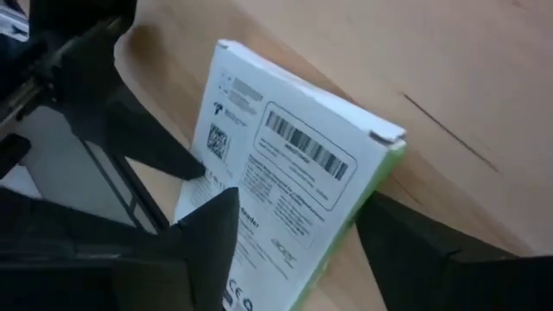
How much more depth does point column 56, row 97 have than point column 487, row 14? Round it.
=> about 2 inches
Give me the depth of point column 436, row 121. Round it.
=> about 4 inches
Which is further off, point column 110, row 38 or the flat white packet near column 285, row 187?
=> point column 110, row 38
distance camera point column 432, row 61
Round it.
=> about 3 inches
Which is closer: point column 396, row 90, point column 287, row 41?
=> point column 396, row 90
